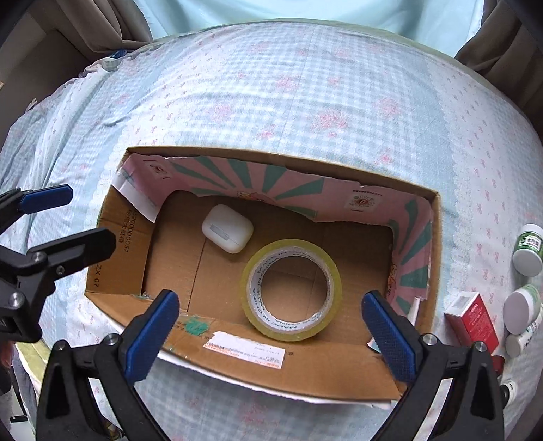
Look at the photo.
Comparing the surface at (354, 100) with the surface at (160, 318), the nearer to the camera is the surface at (160, 318).
From where the picture was taken, the surface at (231, 199) is about 26.0 cm away.
Along the optical axis, the surface at (86, 184) is offset behind the surface at (275, 130) by 5.1 cm.
The z-distance from the camera to the surface at (273, 191) is 21.1 cm.
